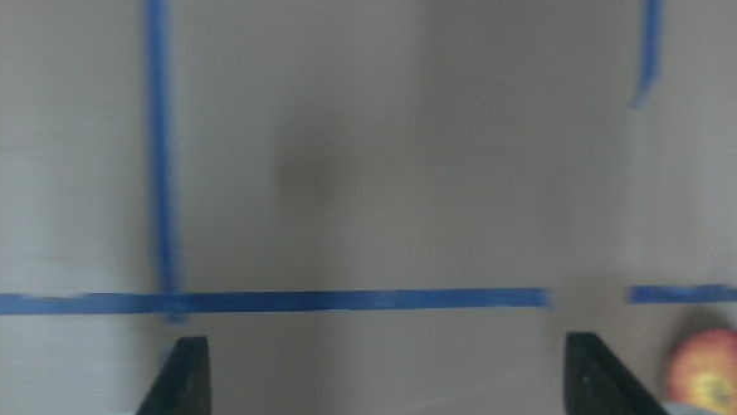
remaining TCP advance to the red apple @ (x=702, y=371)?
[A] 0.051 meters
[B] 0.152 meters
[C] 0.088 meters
B
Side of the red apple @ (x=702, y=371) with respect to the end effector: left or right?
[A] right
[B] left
A
